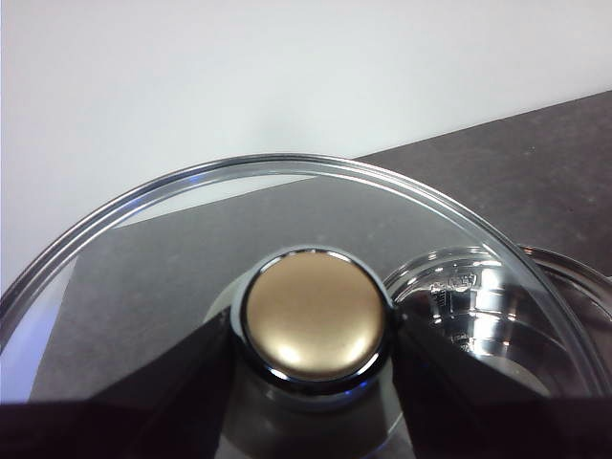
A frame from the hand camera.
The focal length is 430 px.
(1) The spot at 261,289 closer than 200 mm to the lens? Write 1 for yes and 0 for no.
Solution: 1
(2) Checking: how far is the spot at 490,199 from my camera right now? In millimeters, please.
Solution: 713
(3) Estimate the distance from the camera to the spot at 60,163. In millimeters, please.
Solution: 757
(4) In this picture, how far from the camera is the spot at 340,109? In millimeters, please.
Solution: 801
(5) Estimate the camera's range to the spot at 312,17. In millimeters, please.
Solution: 692
(6) How far is the spot at 115,135 from me, looking through this camera? In millimeters, please.
Solution: 745
